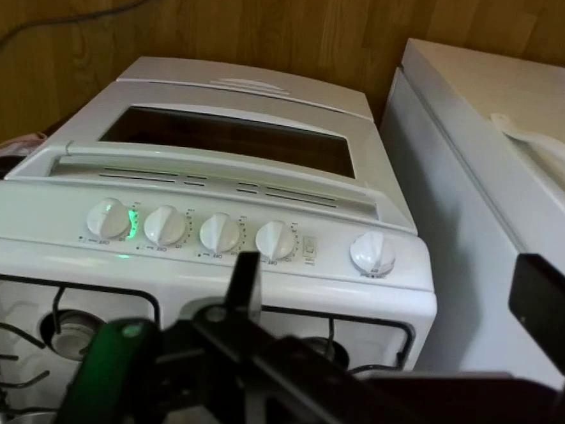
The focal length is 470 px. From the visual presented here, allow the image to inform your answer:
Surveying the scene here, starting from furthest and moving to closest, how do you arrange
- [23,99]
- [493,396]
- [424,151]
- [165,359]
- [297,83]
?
[23,99] → [297,83] → [424,151] → [165,359] → [493,396]

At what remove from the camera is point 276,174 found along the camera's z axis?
2.189 feet

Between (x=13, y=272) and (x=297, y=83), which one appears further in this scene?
(x=297, y=83)

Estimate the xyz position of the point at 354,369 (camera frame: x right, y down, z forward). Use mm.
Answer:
(102, 225, 664)

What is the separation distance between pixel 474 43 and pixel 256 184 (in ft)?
3.109

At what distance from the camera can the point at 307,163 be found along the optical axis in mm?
902

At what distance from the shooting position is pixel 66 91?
4.737 ft

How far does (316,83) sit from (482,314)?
31.99 inches

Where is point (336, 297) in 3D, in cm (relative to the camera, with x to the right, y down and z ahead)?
(6.8, 10.9, 58.9)

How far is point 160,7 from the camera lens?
1305 millimetres

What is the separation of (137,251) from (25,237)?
0.134 meters

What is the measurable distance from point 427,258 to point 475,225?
0.134 metres

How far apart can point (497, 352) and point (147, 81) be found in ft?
2.965

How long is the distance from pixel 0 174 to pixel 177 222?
0.511m

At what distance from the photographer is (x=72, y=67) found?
1.404 m

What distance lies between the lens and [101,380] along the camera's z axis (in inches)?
3.62

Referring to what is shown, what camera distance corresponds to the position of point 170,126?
948 mm

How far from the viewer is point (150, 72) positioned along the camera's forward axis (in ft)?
3.749

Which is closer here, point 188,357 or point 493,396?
point 493,396

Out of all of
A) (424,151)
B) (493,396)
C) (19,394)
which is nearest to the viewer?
(493,396)

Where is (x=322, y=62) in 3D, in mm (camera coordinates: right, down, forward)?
(114, -431, 1352)

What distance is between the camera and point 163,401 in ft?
0.375

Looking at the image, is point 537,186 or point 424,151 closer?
point 537,186
